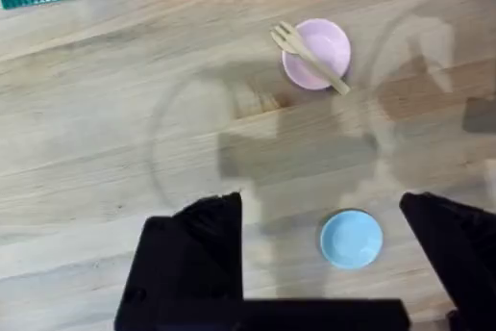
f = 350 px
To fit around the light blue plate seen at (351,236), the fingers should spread 0.08 m.
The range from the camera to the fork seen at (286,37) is 0.40 m.
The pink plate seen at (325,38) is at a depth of 0.41 m.
